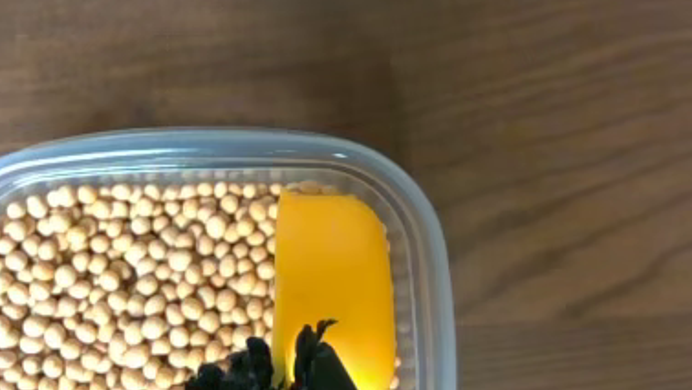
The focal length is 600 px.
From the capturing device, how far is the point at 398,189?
7.32 inches

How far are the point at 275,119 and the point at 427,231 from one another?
0.097m

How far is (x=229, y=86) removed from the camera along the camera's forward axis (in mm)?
252

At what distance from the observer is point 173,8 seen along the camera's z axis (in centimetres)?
25.0

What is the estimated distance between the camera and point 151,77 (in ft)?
0.808

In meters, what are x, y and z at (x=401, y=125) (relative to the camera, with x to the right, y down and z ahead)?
(0.023, -0.030, 0.263)

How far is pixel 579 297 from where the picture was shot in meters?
0.269

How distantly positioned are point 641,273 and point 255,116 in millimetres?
180

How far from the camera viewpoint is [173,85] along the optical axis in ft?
0.813

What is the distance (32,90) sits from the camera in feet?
0.779

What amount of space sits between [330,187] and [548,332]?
13.0cm

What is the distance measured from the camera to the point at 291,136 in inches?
7.24

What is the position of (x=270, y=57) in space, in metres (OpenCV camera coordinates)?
(-0.034, -0.060, 0.256)

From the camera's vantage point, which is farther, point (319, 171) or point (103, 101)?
point (103, 101)

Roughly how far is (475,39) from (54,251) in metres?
0.196

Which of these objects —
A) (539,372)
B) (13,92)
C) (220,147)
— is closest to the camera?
(220,147)

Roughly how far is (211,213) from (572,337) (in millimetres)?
167

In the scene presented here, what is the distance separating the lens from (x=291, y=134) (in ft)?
0.603

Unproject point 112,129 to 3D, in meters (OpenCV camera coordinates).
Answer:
(-0.099, -0.028, 0.242)

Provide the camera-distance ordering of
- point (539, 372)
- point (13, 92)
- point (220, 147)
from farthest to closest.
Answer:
point (539, 372), point (13, 92), point (220, 147)

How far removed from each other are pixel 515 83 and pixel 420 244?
119 millimetres

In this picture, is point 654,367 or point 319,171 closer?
point 319,171

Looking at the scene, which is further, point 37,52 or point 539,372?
point 539,372
